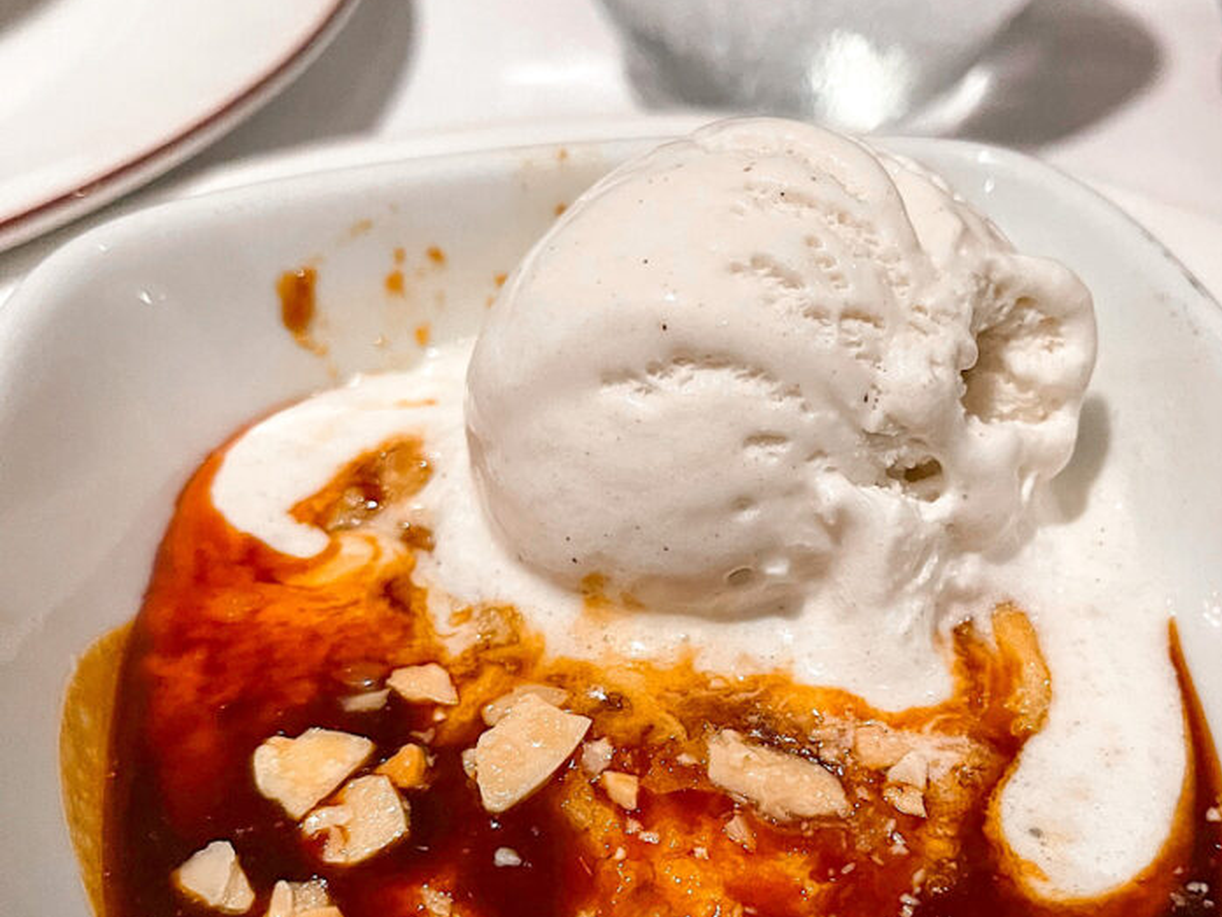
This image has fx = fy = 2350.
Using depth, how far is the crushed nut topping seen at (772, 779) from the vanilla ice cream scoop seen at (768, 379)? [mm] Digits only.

37

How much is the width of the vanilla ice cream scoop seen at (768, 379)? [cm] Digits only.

5.9

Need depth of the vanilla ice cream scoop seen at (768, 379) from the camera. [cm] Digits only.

21.6

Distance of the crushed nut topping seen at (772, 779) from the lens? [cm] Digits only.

20.8

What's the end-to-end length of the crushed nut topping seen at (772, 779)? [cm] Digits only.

1.4

